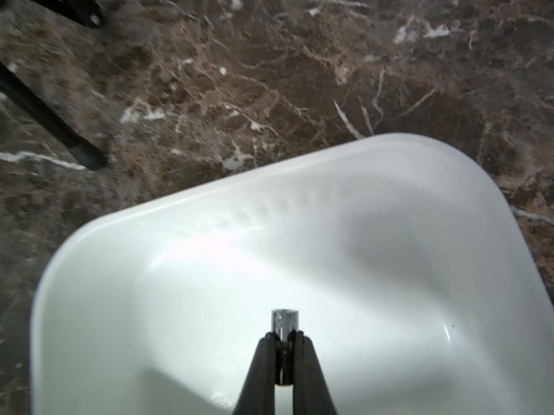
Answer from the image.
1. Find the real distance, not the image one, between the point at (225, 288) and the socket seen at (285, 320).
0.092 metres
2. Say the depth of the point at (342, 368).
0.156 metres
3. In the actual world, the point at (542, 101) is how far from the storage box seen at (204, 191)?
0.250 metres
4. how far is it the point at (156, 17) to the point at (141, 93)
0.077 metres
5. Looking at this photo, what's the depth of the storage box seen at (204, 191)?
0.138 metres
6. How far does the socket seen at (285, 320) lie from the point of view of this shot?
0.097 metres
7. Please determine whether the point at (158, 238) is closer to the camera than the point at (531, 372). True or false?
false
8. How far into the scene is the point at (225, 288), counting from the camera?
0.177 metres
